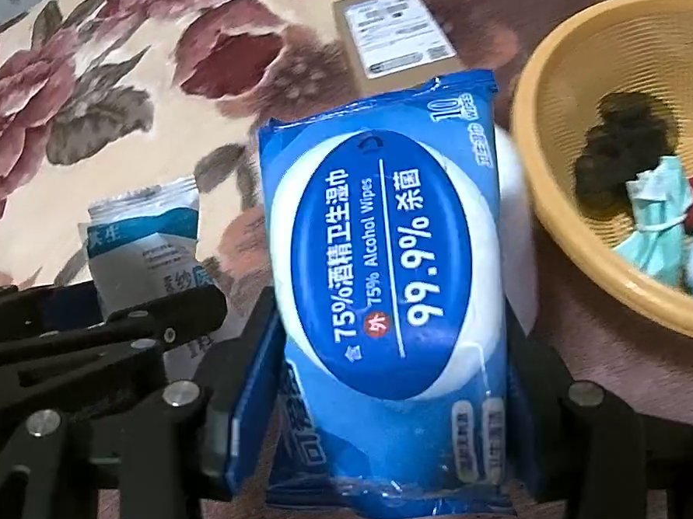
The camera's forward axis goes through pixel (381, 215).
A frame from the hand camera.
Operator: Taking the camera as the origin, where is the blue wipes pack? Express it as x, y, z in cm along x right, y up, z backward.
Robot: 0.1, -0.1, -10.9
